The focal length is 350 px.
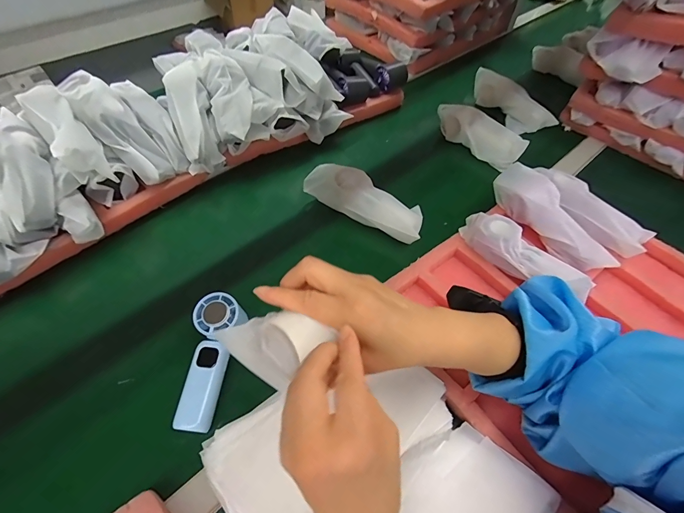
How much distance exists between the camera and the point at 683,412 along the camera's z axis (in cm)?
22.5

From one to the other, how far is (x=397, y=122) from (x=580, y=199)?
450 millimetres

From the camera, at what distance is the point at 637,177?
2.327 ft

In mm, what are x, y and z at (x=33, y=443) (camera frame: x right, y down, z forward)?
(-319, 193, 364)

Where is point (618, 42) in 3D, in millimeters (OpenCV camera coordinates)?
(491, -381, 626)

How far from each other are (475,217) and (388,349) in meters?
0.330

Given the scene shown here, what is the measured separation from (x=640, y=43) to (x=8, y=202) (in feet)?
3.327

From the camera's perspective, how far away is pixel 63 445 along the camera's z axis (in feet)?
1.249

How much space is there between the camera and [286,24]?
80.5 centimetres

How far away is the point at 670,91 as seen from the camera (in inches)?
24.09

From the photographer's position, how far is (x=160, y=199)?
1.950ft

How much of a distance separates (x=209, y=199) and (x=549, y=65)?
910 millimetres

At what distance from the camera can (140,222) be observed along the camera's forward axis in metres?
0.599

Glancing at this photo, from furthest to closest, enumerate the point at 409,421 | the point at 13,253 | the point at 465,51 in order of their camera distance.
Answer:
the point at 465,51
the point at 13,253
the point at 409,421

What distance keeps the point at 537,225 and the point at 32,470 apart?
2.247 ft

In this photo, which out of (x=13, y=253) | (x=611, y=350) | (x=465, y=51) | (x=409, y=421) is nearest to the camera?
(x=611, y=350)

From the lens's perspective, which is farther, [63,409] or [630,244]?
[630,244]

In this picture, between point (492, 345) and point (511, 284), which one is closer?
point (492, 345)

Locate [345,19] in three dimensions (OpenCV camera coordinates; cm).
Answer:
(0.9, -64.1, 95.4)

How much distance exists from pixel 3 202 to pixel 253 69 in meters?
0.431

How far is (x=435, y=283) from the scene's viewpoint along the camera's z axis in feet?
1.576

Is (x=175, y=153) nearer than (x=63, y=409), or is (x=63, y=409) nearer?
(x=63, y=409)

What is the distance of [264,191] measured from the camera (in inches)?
28.47
